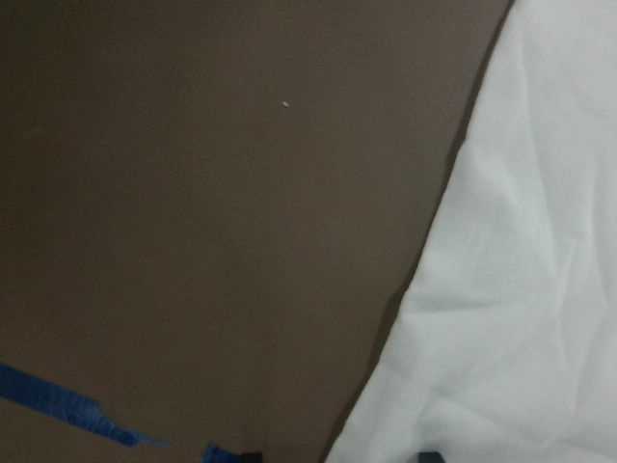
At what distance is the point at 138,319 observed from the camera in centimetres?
14.8

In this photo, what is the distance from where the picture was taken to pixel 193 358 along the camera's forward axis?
0.15 metres

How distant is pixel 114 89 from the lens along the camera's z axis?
148 millimetres

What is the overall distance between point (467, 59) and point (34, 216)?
0.513ft

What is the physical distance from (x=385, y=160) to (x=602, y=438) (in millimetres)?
127

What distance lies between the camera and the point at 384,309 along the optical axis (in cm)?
15.5

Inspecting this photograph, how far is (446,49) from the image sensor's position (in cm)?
15.8

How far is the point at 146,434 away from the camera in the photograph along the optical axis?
14.8 centimetres

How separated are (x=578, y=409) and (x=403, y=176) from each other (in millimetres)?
105

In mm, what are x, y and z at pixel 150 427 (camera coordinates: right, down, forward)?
(-52, 64, 148)

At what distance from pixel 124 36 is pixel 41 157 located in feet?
0.16

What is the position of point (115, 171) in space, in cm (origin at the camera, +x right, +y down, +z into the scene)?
(-6.4, -2.1, 14.8)

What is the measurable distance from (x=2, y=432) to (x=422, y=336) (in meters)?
0.14

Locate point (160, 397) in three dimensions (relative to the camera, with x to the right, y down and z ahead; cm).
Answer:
(-4.9, 5.4, 14.8)

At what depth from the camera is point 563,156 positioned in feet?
0.53

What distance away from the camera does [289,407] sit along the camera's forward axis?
5.98 inches

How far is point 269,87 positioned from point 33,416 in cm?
13.3

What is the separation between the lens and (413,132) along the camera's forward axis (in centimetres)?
15.7
